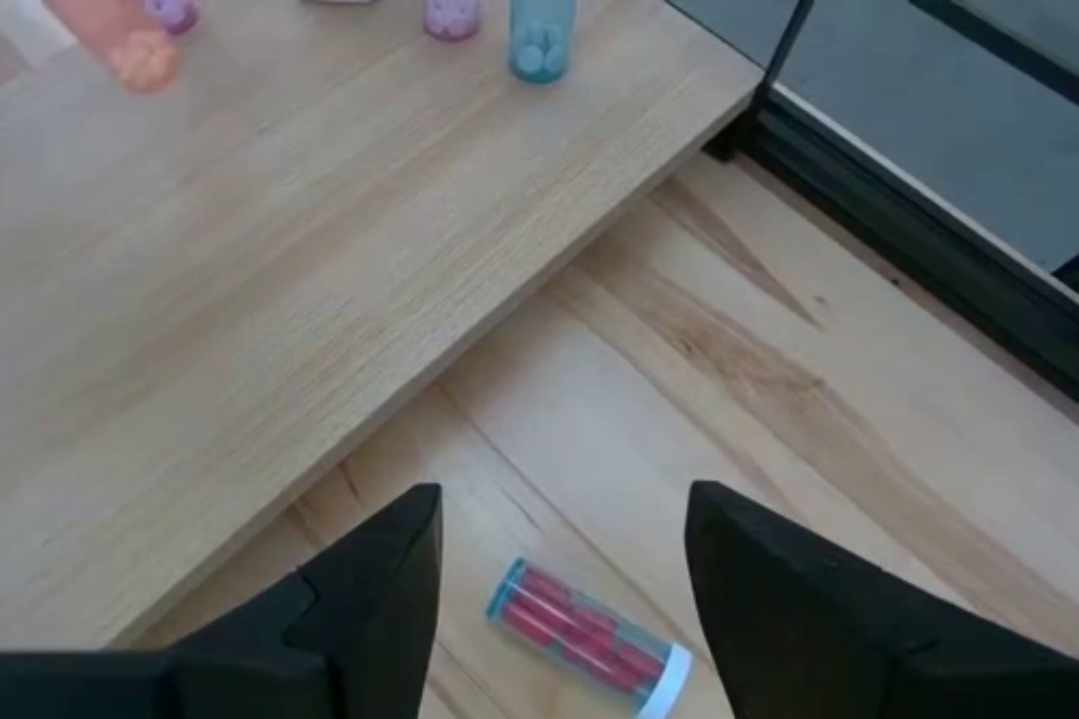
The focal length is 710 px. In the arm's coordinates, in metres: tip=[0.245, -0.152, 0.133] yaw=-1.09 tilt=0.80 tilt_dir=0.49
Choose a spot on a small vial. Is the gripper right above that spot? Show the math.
Small vial: at (594, 642)
Where the gripper would land: (541, 622)
Error right in the image ~ 0.017 m
Error up in the image ~ -0.007 m
Image right, in the arm's axes = (cos(yaw), sin(yaw)) = (cos(-1.09), sin(-1.09)) = (0.462, -0.887)
Image up, in the arm's axes = (-sin(yaw), cos(yaw)) = (0.887, 0.462)
Move = error right * image right + error up * image up = 0.017 * (0.462, -0.887) + (-0.007) * (0.887, 0.462) = (0.002, -0.018) m
Target = tip + move = (0.245, -0.152) + (0.002, -0.018) = (0.247, -0.170) m
Length of the move = sqrt(0.002**2 + (-0.018)**2) = 0.018 m
Lined up (within 0.02 m)? 0.018 < 0.02, so yes
